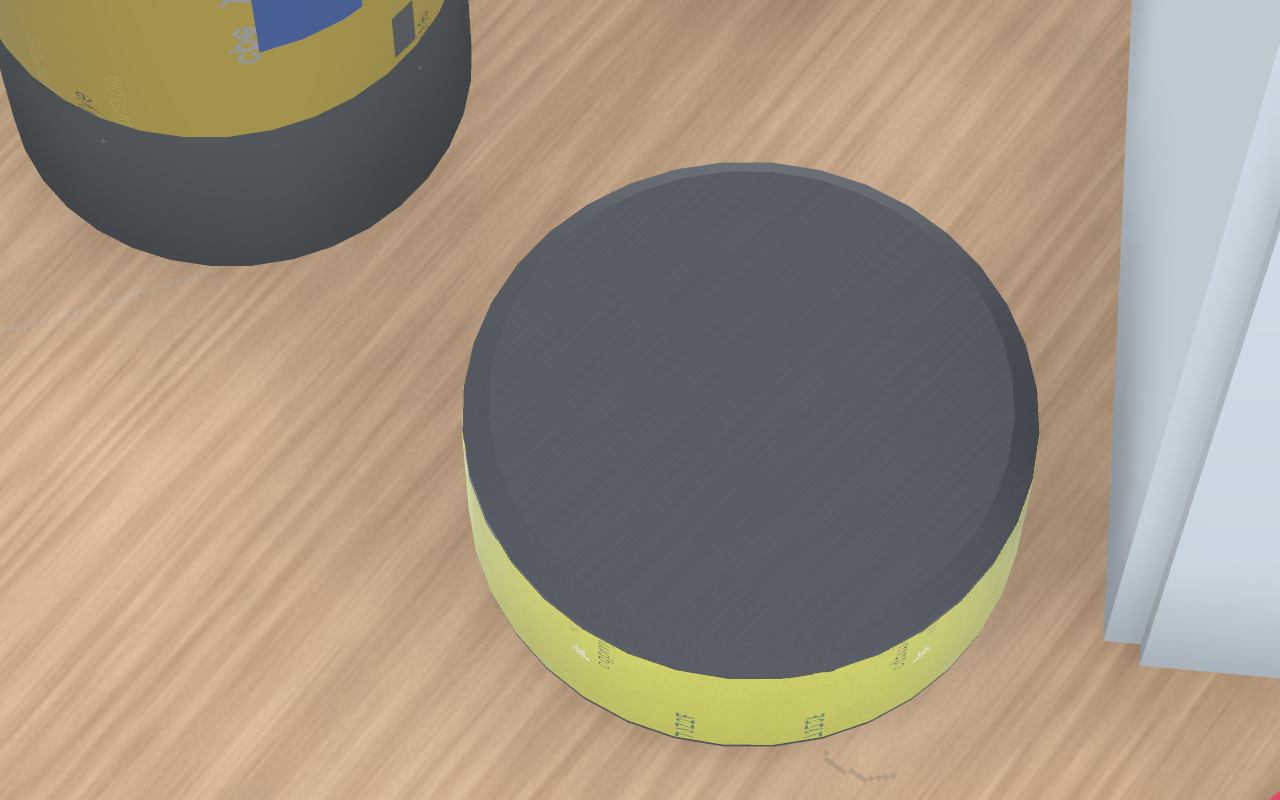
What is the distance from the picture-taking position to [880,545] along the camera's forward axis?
20.77 inches

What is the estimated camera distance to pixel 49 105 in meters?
0.56

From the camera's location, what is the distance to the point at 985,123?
600mm

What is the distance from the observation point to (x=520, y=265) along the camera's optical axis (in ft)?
1.81

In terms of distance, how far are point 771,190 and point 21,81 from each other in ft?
0.38

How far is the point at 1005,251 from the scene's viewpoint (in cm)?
59.0

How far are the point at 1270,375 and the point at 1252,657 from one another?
0.296ft

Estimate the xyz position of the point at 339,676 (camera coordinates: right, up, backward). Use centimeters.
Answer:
(-4.5, -4.2, -55.6)

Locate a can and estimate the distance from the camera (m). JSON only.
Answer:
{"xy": [748, 452], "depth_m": 0.534}

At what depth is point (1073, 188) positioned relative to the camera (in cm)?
59.5

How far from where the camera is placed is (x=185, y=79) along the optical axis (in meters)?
0.54

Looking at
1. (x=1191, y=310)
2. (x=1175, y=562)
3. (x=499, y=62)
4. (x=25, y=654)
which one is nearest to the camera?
(x=1191, y=310)

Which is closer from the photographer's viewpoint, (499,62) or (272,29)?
(272,29)

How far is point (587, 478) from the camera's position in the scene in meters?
0.53

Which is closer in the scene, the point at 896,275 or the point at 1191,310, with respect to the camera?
the point at 1191,310

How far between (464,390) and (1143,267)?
0.10 m

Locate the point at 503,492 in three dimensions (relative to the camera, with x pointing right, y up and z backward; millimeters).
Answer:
(-20, -13, -532)
